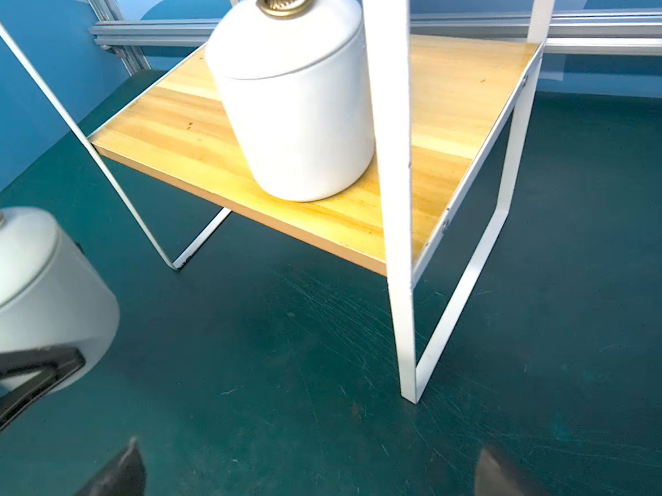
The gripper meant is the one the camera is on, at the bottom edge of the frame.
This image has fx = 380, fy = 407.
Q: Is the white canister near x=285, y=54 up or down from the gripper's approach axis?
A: up
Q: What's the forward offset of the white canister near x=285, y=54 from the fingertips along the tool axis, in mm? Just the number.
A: 119
